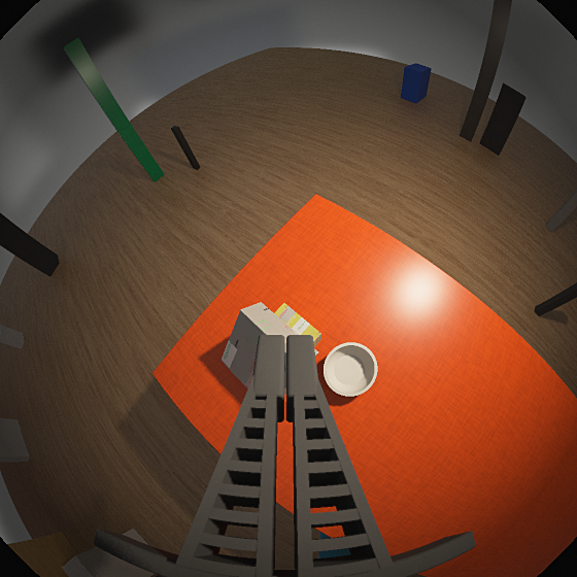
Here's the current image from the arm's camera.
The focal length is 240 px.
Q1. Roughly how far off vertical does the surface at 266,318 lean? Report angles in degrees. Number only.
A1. 41

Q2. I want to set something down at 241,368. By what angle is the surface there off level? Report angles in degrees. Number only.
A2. 41

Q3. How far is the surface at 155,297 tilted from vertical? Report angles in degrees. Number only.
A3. 90

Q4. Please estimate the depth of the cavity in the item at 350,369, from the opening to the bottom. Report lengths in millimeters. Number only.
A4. 22

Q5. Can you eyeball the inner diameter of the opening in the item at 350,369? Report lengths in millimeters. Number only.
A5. 74

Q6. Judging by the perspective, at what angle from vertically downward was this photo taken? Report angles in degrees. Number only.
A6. 24

